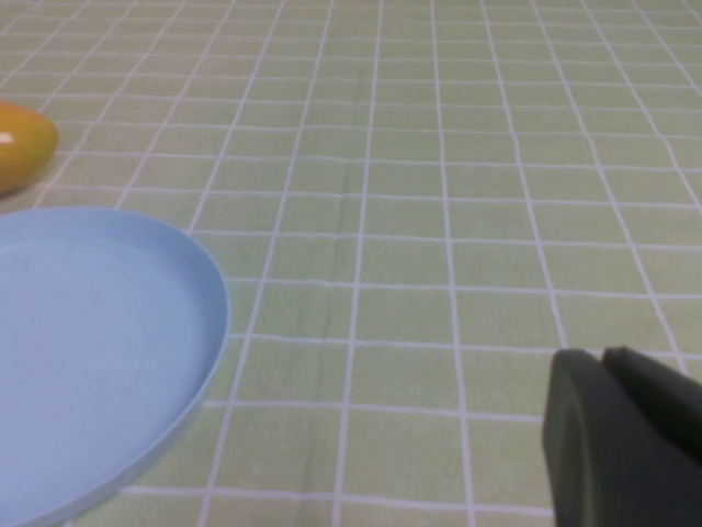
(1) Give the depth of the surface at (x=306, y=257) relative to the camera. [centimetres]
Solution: 36.5 centimetres.
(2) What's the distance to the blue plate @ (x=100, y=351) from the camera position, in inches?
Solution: 12.1 inches.
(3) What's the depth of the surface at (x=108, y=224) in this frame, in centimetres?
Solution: 36.2 centimetres.
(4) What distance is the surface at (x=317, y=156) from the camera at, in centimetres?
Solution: 45.0 centimetres.
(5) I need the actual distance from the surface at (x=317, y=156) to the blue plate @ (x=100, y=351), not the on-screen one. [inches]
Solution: 8.1 inches.
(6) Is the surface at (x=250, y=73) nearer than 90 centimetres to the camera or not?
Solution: Yes.
